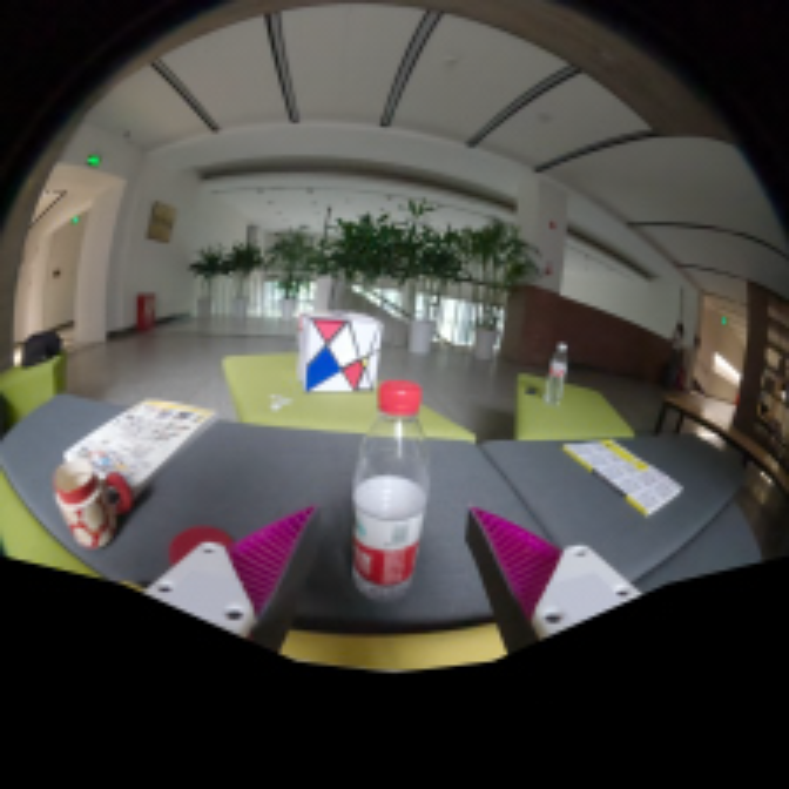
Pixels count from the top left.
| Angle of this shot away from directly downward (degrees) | 72 |
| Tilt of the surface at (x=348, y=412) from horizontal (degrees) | 2 |
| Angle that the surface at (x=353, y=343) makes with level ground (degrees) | 87 |
